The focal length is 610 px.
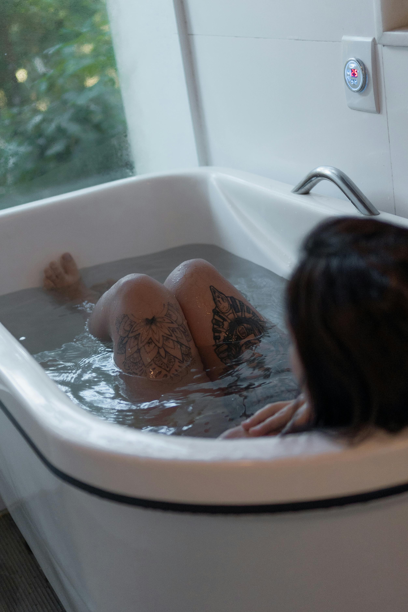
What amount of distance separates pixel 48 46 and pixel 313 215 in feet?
4.33

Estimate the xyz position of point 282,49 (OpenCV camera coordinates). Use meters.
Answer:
(0.21, -0.68, 1.62)

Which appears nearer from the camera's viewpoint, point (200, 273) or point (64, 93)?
point (200, 273)

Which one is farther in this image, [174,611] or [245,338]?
[245,338]

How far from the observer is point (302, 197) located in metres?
1.57

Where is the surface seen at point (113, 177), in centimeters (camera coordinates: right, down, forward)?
(-37, -53, 252)

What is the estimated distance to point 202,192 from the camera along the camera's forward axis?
2002 mm

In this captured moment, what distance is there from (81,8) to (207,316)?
5.02 ft

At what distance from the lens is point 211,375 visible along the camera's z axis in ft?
3.98

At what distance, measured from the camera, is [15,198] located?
2.34 m

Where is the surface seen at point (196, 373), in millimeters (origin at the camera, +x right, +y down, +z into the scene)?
(-15, 137, 1225)

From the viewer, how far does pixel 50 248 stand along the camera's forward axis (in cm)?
193

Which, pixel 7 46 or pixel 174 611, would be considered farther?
pixel 7 46

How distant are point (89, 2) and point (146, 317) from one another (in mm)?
1565

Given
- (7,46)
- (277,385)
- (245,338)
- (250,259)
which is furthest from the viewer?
(7,46)

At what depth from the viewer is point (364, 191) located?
1.50 metres

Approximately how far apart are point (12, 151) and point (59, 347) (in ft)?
3.56

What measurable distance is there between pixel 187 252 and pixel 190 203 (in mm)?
169

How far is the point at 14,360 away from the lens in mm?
969

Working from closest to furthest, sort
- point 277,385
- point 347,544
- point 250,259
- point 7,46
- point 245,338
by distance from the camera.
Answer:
point 347,544
point 277,385
point 245,338
point 250,259
point 7,46

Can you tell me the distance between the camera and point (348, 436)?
66 centimetres

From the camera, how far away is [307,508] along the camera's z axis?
2.14 feet

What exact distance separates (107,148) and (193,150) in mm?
411
